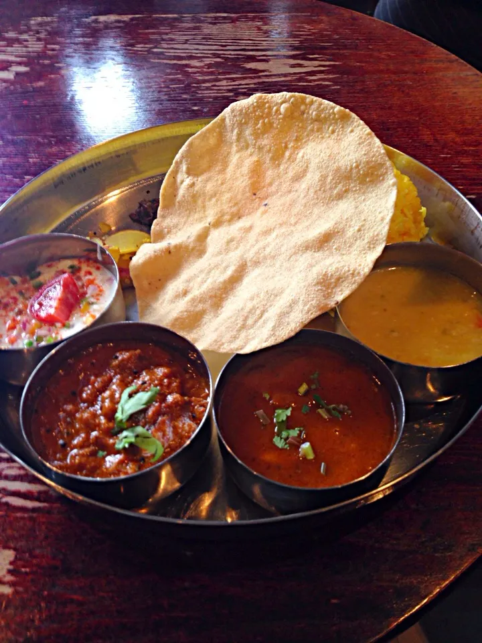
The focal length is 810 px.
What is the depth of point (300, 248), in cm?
48.4
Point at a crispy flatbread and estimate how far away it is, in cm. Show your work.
Position in the image: (265, 223)
Edges: (167, 325), (361, 120)
Size in pixels = sqrt((361 - 167)**2 + (325 - 120)**2) = 282 px
Real size ~ 17.3 cm
Depth = focal length * real size / size in pixels = 810 * 17.3 / 282 = 49.7 cm
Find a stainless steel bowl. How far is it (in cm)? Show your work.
Position in the image: (144, 478)
Edges: (88, 331), (150, 497)
Size in pixels = sqrt((150 - 88)**2 + (497 - 331)**2) = 177 px
Real size ~ 8.6 cm
Depth = focal length * real size / size in pixels = 810 * 8.6 / 177 = 39.4 cm
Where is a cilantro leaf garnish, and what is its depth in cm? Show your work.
Position in the image: (140, 441)
Edges: (120, 434), (163, 449)
Size in pixels = sqrt((163 - 120)**2 + (449 - 434)**2) = 46 px
Real size ~ 2.2 cm
Depth = focal length * real size / size in pixels = 810 * 2.2 / 46 = 38.7 cm
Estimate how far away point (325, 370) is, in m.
0.434
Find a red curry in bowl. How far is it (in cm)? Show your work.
Position in the image: (306, 416)
Edges: (219, 401), (396, 433)
Size in pixels = sqrt((396 - 219)**2 + (433 - 401)**2) = 180 px
Real size ~ 9.2 cm
Depth = focal length * real size / size in pixels = 810 * 9.2 / 180 = 41.4 cm
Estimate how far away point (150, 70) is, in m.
0.672
